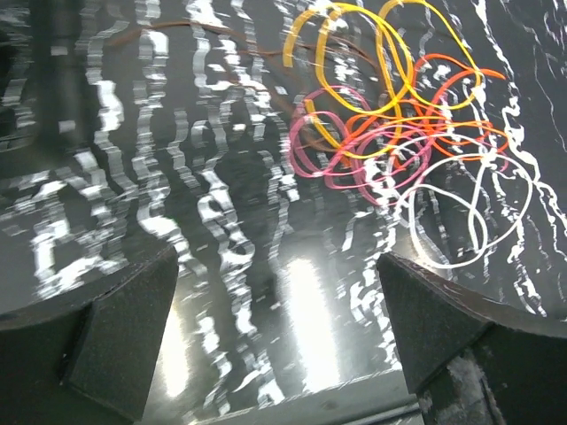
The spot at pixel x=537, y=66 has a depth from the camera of 16 inches.
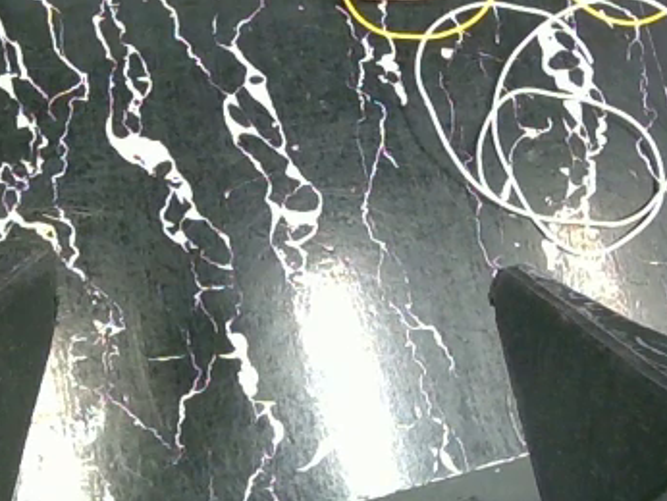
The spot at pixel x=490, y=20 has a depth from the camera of 15 inches.
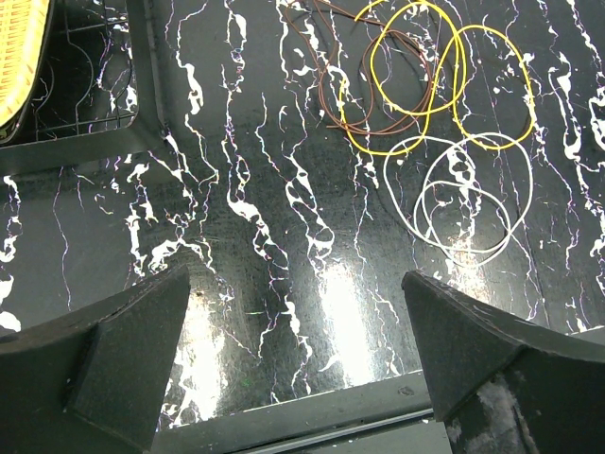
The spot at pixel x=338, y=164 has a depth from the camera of 14 inches.
